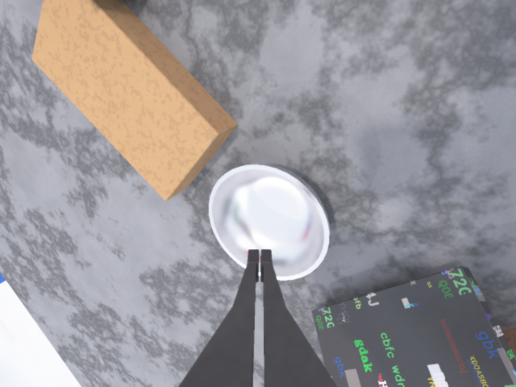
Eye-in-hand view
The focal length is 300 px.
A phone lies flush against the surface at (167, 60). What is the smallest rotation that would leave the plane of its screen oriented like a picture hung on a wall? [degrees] 0°.
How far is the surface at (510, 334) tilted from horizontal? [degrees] 90°.
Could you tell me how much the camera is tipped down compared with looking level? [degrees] 55°.
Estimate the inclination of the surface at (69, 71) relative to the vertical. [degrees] 90°.
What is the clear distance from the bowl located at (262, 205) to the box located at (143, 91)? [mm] 20 millimetres.
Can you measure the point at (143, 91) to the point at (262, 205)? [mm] 117 millimetres.
